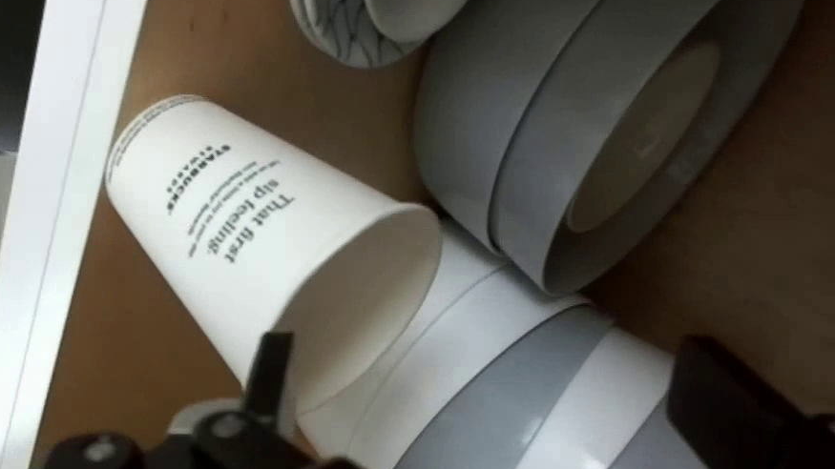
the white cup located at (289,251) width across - 6.3 centimetres
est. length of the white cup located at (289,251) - 11.0 centimetres
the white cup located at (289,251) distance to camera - 18.2 centimetres
